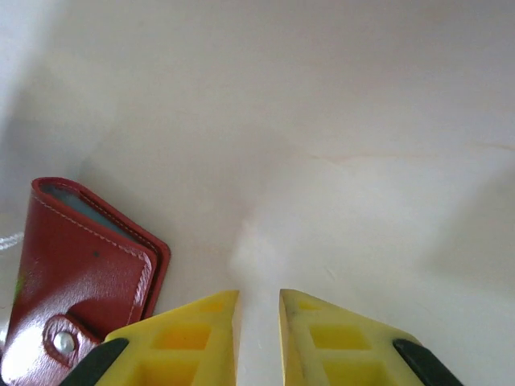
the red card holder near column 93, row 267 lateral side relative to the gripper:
left
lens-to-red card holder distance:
12.5 cm
